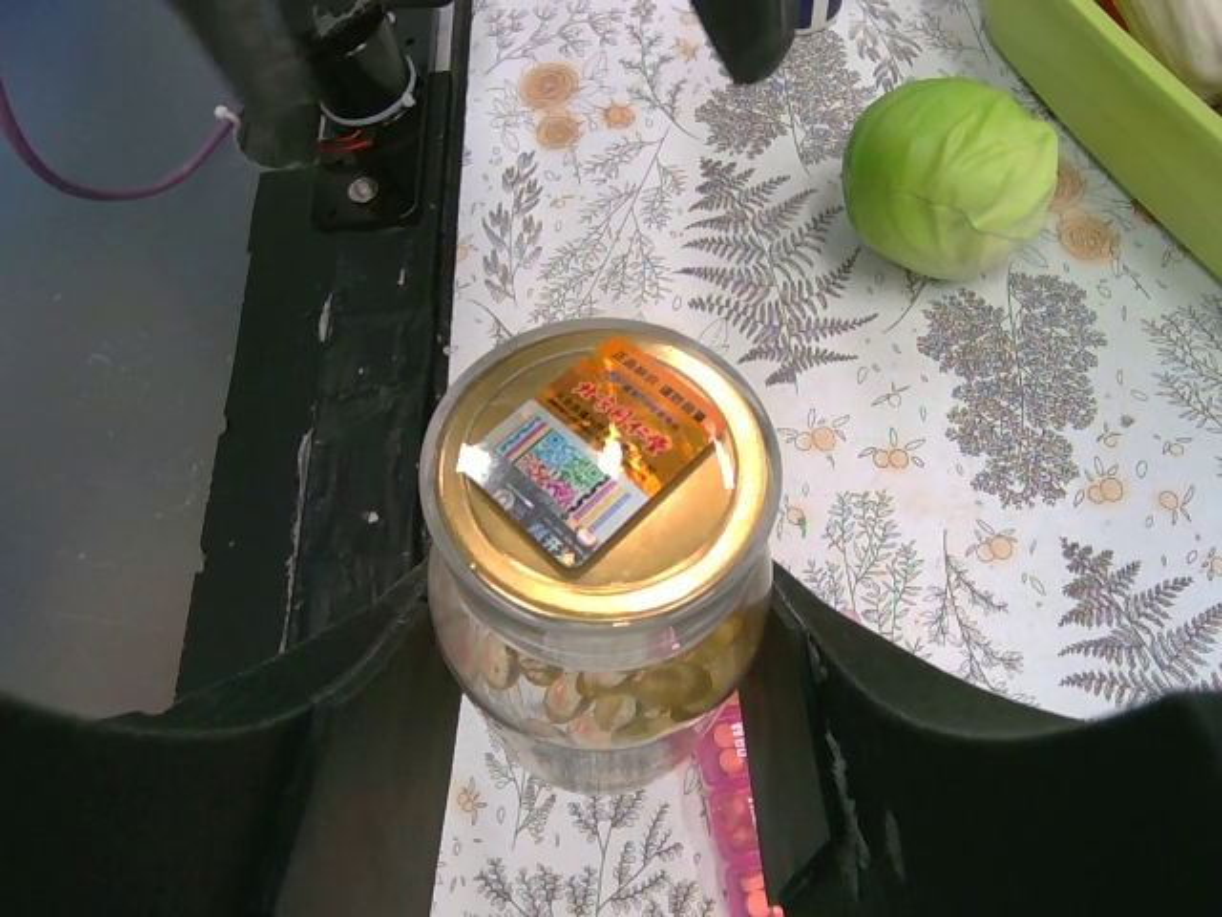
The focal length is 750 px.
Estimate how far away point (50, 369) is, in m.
0.46
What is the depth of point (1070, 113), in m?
0.40
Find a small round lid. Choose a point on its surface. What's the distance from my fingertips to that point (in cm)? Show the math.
Where the fingertips would meet: pixel (604, 563), depth ≈ 14.9 cm
Small round lid: pixel (600, 459), depth ≈ 8.0 cm
Forward = object depth − fingertip depth = 8.0 − 14.9 = -6.9 cm
Right of the fingertips ≈ 0.0 cm
Down from the fingertips ≈ -2.0 cm
Distance = √(forward² + right² + down²) = √((-6.9)² + 0.0² + (-2.0)²) = 7.2 cm
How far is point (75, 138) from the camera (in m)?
0.53
